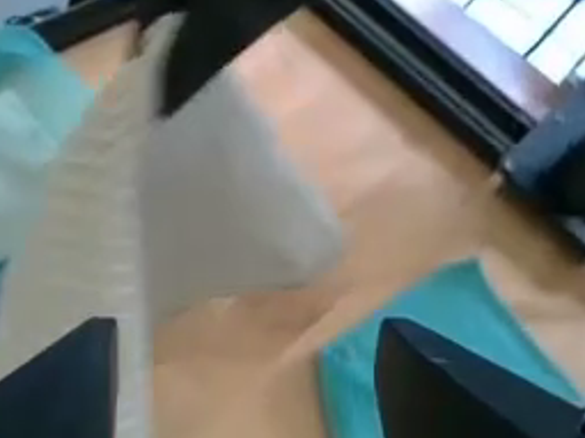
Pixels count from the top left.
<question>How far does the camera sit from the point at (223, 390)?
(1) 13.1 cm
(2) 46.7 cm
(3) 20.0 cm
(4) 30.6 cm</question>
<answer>(2)</answer>
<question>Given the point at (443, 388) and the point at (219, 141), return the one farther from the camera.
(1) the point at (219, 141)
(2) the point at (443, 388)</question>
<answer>(1)</answer>
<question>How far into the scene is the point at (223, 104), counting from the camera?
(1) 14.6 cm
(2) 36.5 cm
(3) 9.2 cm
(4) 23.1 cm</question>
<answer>(4)</answer>
